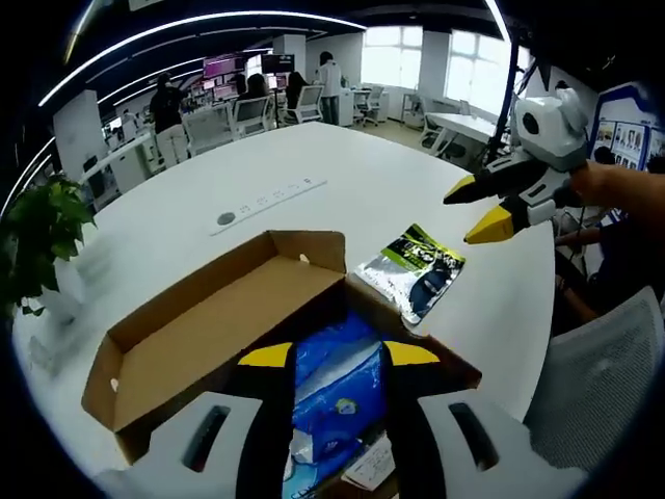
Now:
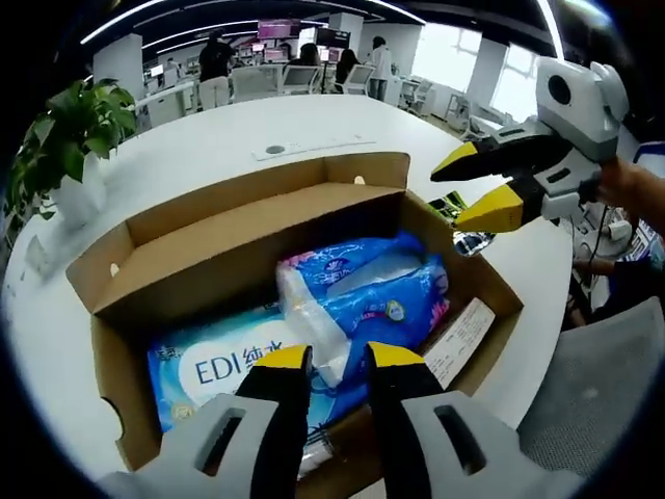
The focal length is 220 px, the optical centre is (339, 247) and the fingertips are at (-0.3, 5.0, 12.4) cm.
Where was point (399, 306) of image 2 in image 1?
[350, 402]
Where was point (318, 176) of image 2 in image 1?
[268, 249]
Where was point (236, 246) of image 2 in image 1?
[214, 368]
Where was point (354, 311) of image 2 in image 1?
[308, 417]
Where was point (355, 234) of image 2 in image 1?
[308, 332]
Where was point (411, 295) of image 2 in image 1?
[362, 390]
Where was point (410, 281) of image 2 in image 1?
[361, 375]
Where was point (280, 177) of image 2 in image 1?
[231, 261]
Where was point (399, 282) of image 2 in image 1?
[350, 378]
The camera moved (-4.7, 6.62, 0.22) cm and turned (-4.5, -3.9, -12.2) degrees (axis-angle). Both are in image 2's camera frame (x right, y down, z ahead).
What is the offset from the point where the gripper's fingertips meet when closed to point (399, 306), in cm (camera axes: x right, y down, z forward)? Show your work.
Match in image 1: (350, 402)
Lens distortion: too large to triangulate
Depth by eye ~ 14.2 cm
Right of the camera ~ 4.1 cm
Down from the camera ~ 4.0 cm
Offset = (right, down, depth) - fingertips = (4.1, 4.0, 14.2) - (-0.3, 5.0, 12.4) = (4.4, -1.0, 1.8) cm
Would the fingertips close on that exact spot? no
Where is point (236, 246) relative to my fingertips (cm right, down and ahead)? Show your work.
Match in image 1: (214, 368)
Lens distortion: too large to triangulate
Depth by eye ~ 12.9 cm
Right of the camera ~ -6.6 cm
Down from the camera ~ 0.0 cm
Offset = (right, down, depth) - fingertips = (-6.6, 0.0, 12.9) - (-0.3, 5.0, 12.4) = (-6.3, -5.0, 0.5) cm
Would the fingertips close on that exact spot? no
